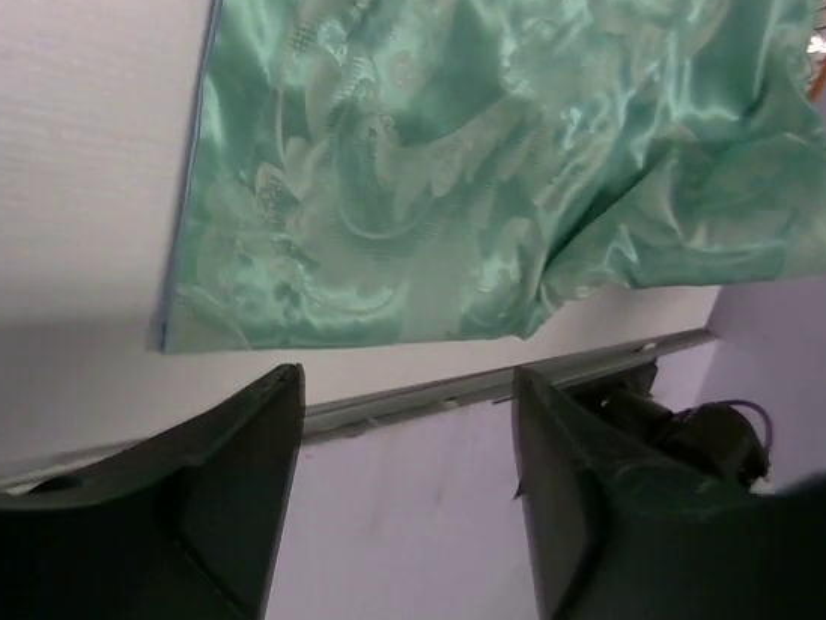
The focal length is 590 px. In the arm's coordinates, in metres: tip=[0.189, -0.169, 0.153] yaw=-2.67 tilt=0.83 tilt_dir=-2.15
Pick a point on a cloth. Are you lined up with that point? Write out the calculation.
Cloth: pixel (456, 137)
Spot straight below the gripper: (172, 226)
Gap right in the picture ≈ 0.160 m
Gap up in the picture ≈ 0.013 m
Picture right, in the arm's axes = (cos(yaw), sin(yaw)) = (cos(-2.67), sin(-2.67)) = (-0.891, -0.454)
Picture up, in the arm's axes = (-sin(yaw), cos(yaw)) = (0.454, -0.891)
Move = gap right * picture right + gap up * picture up = 0.160 * (-0.891, -0.454) + 0.013 * (0.454, -0.891) = (-0.137, -0.084) m
New position = tip + move = (0.189, -0.169) + (-0.137, -0.084) = (0.052, -0.253) m
Distance to move = sqrt((-0.137)^2 + (-0.084)^2) = 0.161 m
Lined up (within 0.02 m)? 0.161 >= 0.02, so no
